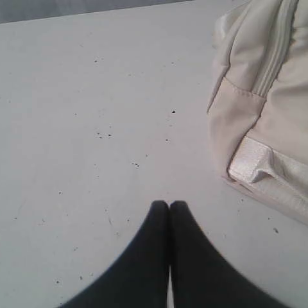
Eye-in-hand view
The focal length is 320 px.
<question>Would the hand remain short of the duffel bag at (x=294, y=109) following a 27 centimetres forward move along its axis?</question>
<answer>Nope.</answer>
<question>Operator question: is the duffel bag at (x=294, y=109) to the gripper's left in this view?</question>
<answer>Nope.</answer>
